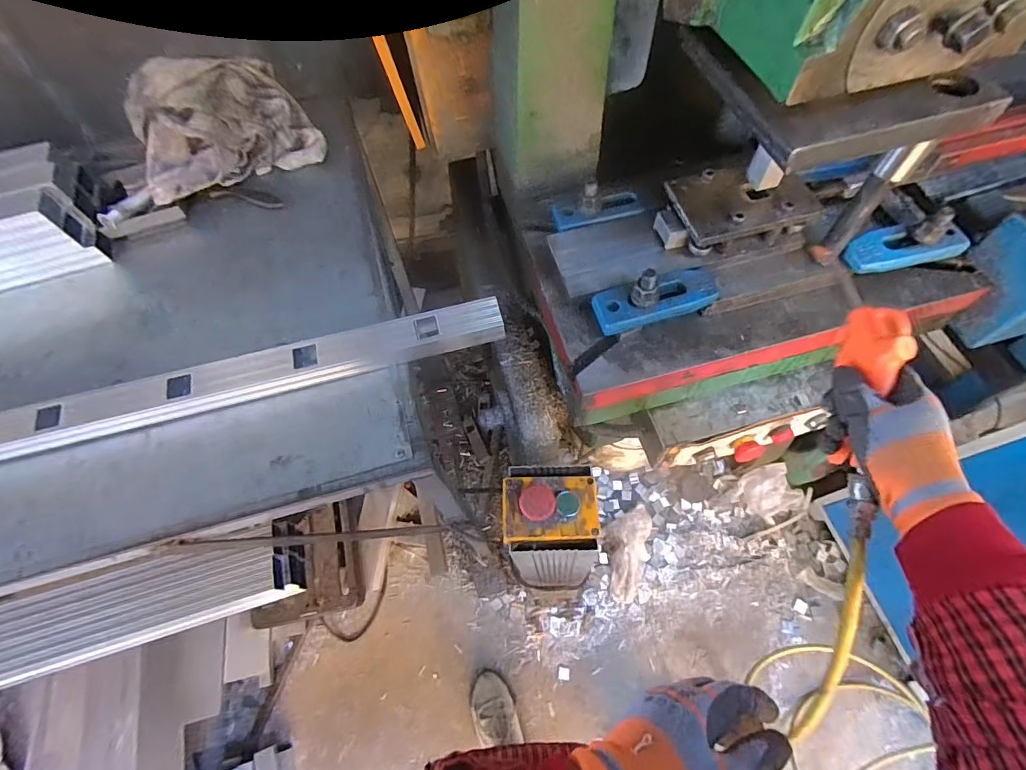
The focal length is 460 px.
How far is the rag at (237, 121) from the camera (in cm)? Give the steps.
Opposite edges: (132, 130), (321, 131)
Real size ≈ 25.6 cm
Apparent size = sqrt((321 - 132)^2 + (131 - 130)^2) = 189 px
Depth = focal length * real size / apparent size = 460 * 25.6 / 189 = 62.3 cm
